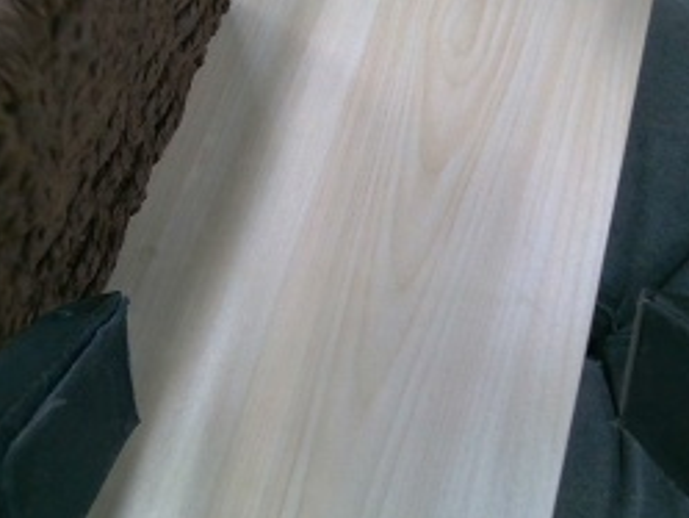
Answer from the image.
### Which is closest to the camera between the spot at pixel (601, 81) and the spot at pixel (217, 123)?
The spot at pixel (217, 123), by the look of it.

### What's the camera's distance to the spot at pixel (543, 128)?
The camera is 9 inches from the spot at pixel (543, 128).

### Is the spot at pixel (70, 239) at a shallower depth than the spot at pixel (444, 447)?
yes

